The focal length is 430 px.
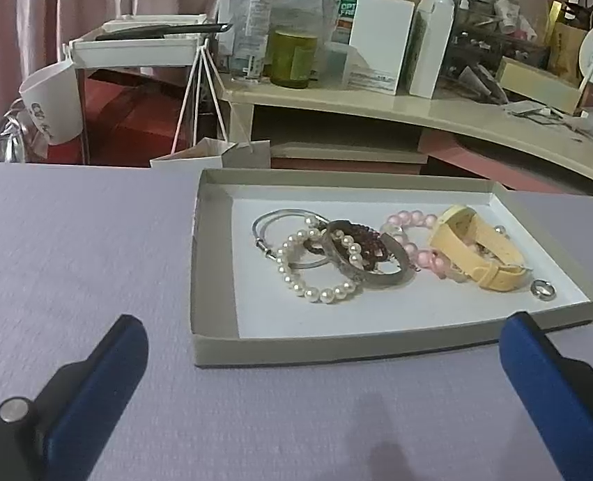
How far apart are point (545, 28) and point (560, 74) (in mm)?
160

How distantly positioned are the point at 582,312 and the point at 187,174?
36.4 centimetres

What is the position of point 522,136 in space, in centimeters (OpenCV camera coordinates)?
(41.9, -18.9, 69.9)

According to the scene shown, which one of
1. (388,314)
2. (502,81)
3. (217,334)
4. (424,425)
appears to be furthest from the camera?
(502,81)

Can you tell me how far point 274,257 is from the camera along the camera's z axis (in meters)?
0.31

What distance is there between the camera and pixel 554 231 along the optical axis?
0.39 meters

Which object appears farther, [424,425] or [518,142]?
[518,142]

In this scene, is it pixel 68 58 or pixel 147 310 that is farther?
pixel 68 58

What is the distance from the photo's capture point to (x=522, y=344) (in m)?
0.09

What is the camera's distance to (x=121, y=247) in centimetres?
29.9

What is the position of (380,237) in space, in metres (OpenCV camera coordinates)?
(0.066, -0.002, 0.337)

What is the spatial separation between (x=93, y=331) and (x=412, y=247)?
23.6cm

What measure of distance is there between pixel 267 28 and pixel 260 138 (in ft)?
0.62

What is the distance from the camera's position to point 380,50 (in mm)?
726

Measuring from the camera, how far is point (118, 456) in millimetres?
173

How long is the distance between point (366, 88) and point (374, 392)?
2.188 feet

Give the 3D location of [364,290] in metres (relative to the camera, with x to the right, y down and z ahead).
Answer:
(0.047, 0.035, 0.293)

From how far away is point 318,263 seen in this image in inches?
12.18

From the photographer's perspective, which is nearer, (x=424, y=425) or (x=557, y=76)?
(x=424, y=425)

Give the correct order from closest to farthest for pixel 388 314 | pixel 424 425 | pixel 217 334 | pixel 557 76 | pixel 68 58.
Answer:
pixel 424 425, pixel 217 334, pixel 388 314, pixel 68 58, pixel 557 76

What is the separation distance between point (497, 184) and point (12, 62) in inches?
41.88

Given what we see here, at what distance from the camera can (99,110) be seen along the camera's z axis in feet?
2.06

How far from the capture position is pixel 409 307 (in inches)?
11.08
